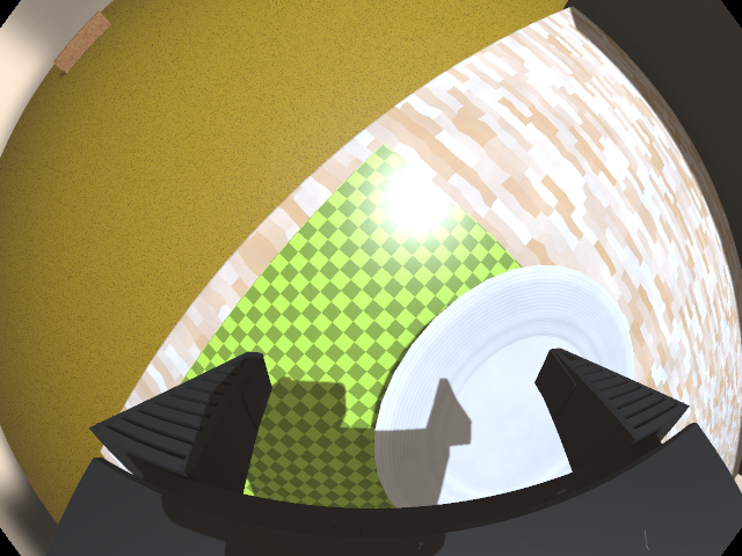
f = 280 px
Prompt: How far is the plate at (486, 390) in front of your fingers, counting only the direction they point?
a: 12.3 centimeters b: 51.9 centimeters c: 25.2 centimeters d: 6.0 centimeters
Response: d: 6.0 centimeters

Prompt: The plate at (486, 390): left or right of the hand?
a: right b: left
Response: a: right

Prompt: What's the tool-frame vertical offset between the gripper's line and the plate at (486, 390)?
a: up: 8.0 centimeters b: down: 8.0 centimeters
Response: b: down: 8.0 centimeters

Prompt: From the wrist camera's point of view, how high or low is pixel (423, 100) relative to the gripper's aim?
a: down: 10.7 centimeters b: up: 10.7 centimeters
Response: b: up: 10.7 centimeters

